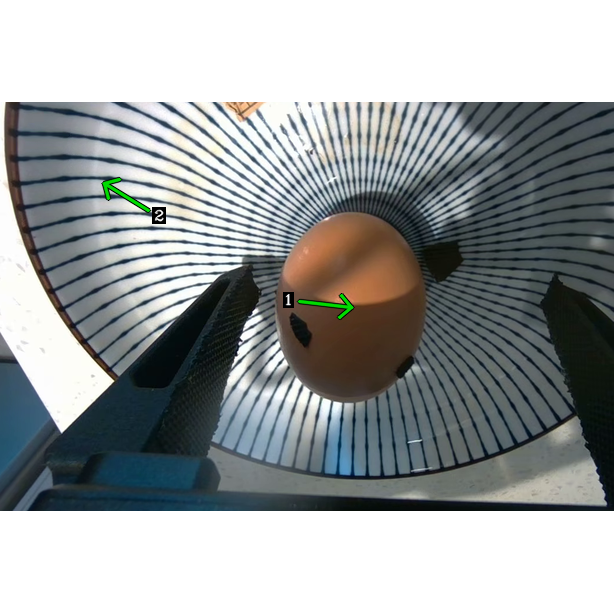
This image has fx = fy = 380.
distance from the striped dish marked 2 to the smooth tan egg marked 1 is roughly 81 mm
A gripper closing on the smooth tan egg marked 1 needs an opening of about 41 mm.
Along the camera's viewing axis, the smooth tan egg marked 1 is 95 mm out.
